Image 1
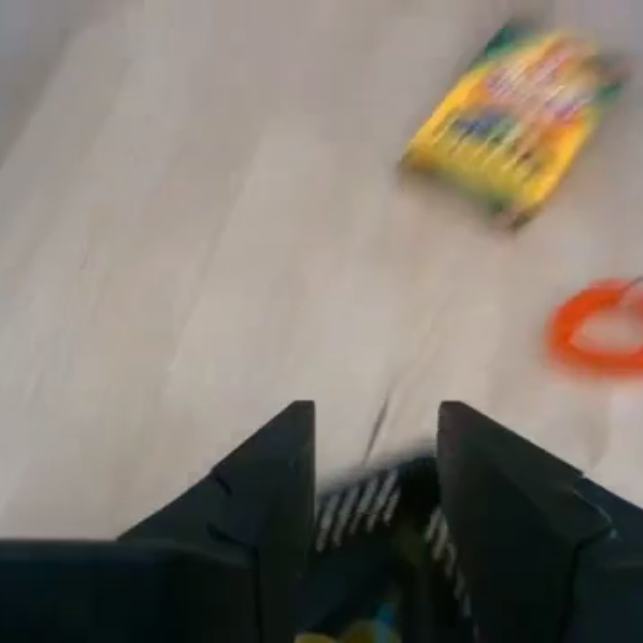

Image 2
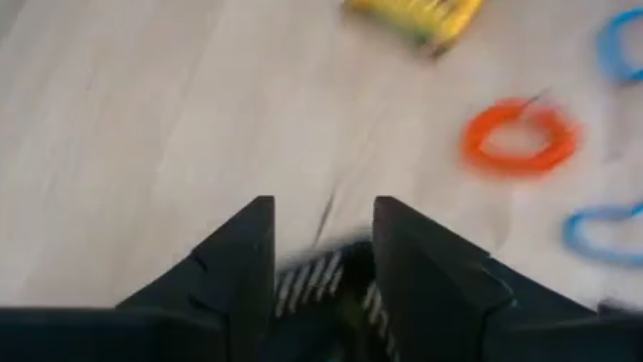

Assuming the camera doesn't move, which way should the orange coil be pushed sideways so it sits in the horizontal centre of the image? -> Left
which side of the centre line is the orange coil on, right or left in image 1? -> Right
